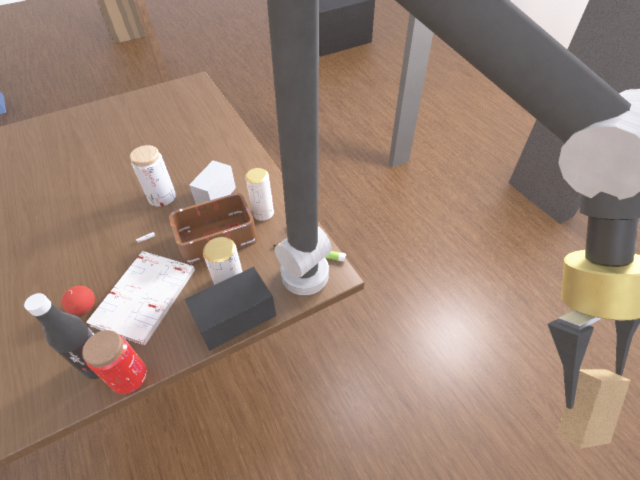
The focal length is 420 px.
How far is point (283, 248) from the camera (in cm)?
83.4
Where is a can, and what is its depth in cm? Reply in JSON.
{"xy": [221, 259], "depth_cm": 83.1}
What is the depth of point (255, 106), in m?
2.742
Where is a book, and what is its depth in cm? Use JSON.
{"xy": [142, 297], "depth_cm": 90.2}
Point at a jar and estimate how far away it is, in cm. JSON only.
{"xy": [114, 361], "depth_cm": 70.3}
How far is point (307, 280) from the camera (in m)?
0.901
